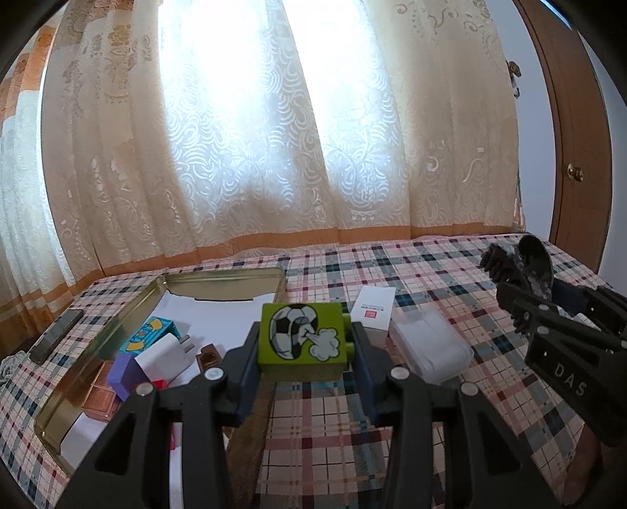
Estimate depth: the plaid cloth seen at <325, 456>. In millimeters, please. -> Close to 126 millimeters.
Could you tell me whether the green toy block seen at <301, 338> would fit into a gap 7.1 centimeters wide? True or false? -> True
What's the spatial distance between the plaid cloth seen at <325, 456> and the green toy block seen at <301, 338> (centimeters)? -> Roughly 10 centimeters.
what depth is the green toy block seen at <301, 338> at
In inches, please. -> The green toy block seen at <301, 338> sits about 4 inches away.
